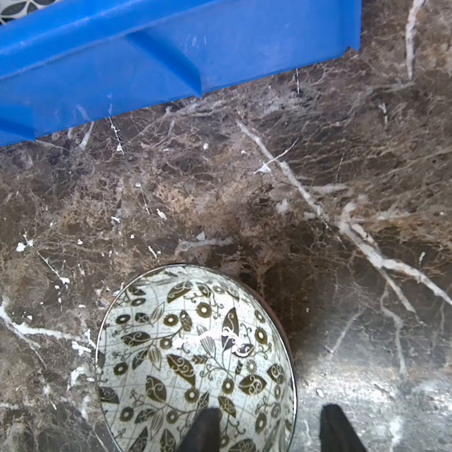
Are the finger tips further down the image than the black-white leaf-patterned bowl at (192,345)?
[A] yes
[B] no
A
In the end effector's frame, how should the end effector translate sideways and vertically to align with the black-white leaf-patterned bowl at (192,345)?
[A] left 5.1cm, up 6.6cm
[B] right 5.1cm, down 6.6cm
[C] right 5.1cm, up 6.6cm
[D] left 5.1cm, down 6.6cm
D
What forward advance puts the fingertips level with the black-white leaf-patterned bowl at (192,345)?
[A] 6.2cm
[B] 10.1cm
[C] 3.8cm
B
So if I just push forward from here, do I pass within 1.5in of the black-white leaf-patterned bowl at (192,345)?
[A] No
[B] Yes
A
